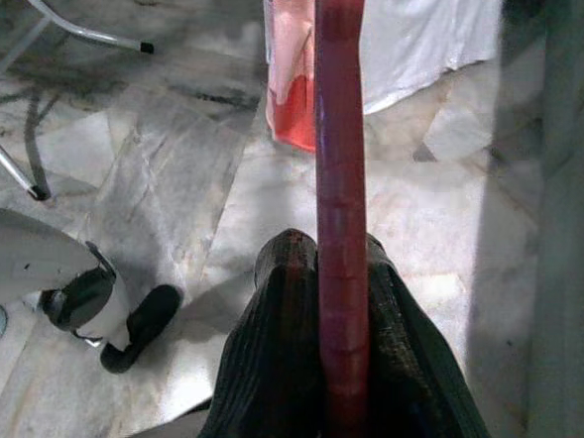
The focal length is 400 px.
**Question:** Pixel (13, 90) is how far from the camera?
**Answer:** 106.1cm

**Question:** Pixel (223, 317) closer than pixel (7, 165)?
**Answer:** yes

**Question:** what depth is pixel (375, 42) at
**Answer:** 81.5cm

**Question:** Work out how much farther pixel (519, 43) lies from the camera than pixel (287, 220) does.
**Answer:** 15.9cm

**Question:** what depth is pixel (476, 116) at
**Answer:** 93.2cm

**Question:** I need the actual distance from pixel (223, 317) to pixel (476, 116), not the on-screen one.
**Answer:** 72.5cm

